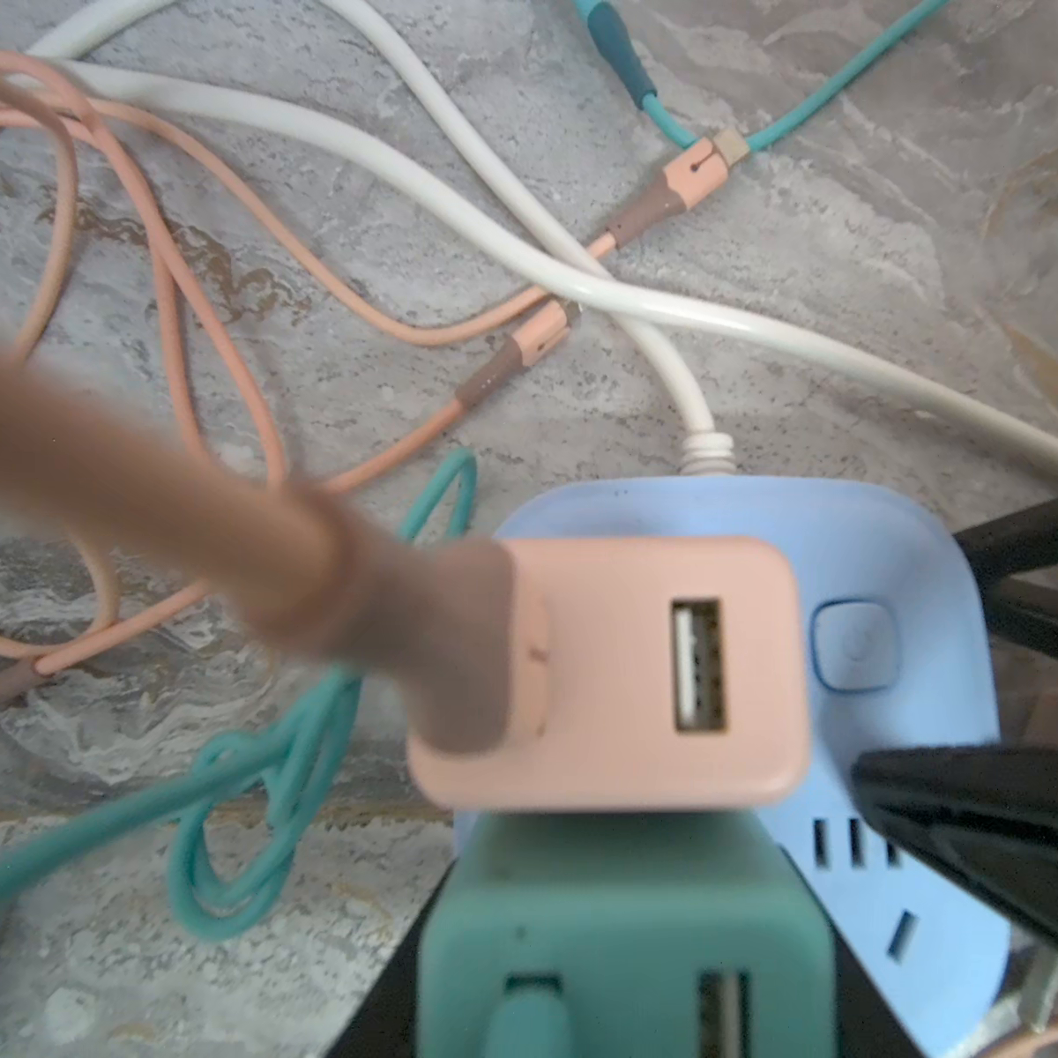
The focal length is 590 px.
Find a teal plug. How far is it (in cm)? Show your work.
Position in the image: (618, 935)
Opposite edges: (423, 935), (830, 935)
Size in the image = 830 - 423 = 407 px
Real size ≈ 3.9 cm
Distance = focal length × real size / size in the image = 590 × 3.9 / 407 = 5.7 cm
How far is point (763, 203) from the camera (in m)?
0.152
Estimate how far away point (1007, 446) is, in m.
0.143
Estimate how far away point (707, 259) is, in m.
0.150
